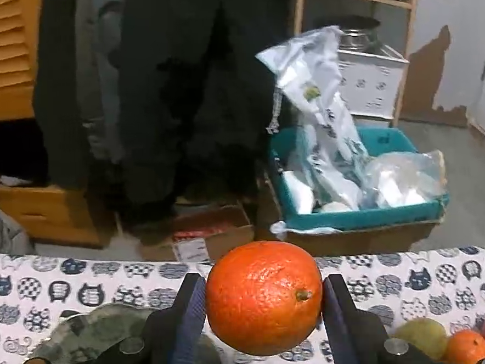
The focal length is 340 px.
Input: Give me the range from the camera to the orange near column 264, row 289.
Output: It's roughly 10.4 cm from the lens.
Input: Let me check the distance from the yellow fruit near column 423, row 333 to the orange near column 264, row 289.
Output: They're about 31.9 cm apart.
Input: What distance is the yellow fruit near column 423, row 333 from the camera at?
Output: Its depth is about 33.1 cm.
